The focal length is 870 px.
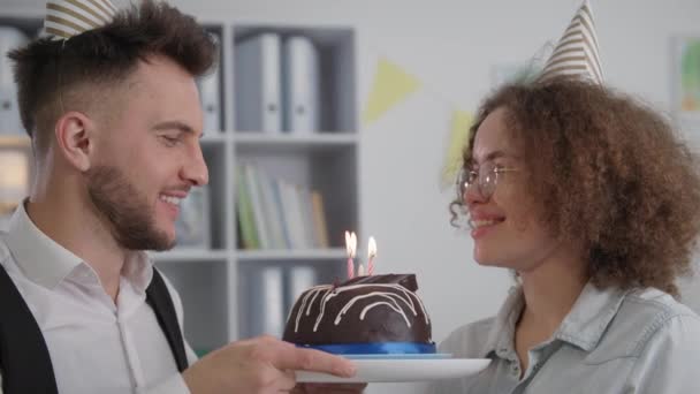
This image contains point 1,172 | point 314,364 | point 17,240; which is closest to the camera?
point 314,364

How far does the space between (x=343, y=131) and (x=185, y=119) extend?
1.88 meters

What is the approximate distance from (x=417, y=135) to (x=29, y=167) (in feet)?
5.64

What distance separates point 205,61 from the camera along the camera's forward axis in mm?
1745

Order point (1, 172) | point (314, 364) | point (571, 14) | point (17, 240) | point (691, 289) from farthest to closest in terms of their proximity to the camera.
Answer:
point (571, 14) → point (1, 172) → point (691, 289) → point (17, 240) → point (314, 364)

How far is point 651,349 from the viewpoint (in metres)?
1.50

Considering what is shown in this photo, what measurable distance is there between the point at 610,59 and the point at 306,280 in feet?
6.60

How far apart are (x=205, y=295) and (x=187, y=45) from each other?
6.86 ft

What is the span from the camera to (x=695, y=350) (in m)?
1.51

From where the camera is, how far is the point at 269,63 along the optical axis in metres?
3.37

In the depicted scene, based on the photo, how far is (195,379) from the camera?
52.7 inches

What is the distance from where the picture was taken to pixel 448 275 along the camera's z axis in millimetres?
4102

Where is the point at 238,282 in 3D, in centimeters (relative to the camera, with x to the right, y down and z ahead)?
(-46, 36, 366)

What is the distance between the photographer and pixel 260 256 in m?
3.31

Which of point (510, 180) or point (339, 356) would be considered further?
point (510, 180)

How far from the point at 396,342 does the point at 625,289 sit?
53 cm

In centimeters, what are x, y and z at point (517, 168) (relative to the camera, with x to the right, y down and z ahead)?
(34, -6, 179)

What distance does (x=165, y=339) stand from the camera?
1.75m

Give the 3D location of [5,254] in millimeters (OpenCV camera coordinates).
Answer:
(-614, 102, 1559)

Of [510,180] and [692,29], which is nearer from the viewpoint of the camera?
[510,180]

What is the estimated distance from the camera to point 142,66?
5.55 feet

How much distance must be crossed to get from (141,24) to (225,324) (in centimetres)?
181
